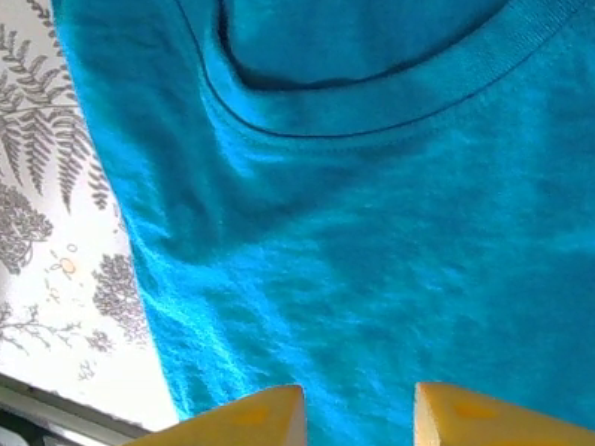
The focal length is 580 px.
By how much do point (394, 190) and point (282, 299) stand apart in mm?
67

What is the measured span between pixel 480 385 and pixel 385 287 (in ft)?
0.164

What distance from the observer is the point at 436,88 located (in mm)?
168

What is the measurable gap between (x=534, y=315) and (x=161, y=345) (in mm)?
168

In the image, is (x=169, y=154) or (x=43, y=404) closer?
(x=169, y=154)

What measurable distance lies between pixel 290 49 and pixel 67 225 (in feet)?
0.546

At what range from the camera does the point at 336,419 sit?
0.802 feet

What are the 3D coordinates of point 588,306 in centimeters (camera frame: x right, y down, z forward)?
(9.1, 2.6, 17.6)

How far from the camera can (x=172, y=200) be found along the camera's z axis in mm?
234

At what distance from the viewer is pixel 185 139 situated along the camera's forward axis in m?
0.220

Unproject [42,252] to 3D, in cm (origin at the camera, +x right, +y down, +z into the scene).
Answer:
(-13.2, 1.5, 31.7)

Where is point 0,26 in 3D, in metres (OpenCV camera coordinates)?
(-0.127, -0.085, 0.257)

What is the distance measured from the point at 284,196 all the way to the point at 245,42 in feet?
0.179

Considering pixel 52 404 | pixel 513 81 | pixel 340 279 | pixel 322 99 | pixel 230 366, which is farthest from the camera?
pixel 52 404

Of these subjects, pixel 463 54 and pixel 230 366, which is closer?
pixel 463 54

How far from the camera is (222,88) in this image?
7.83 inches

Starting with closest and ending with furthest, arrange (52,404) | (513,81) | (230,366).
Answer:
(513,81) → (230,366) → (52,404)

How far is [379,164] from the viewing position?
0.188 meters

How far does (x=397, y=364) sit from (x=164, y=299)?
102 millimetres

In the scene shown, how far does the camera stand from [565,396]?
19.4 centimetres

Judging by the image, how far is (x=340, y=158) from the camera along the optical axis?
0.193 metres

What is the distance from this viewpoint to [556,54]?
149 millimetres

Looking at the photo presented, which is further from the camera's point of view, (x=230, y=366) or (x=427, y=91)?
(x=230, y=366)
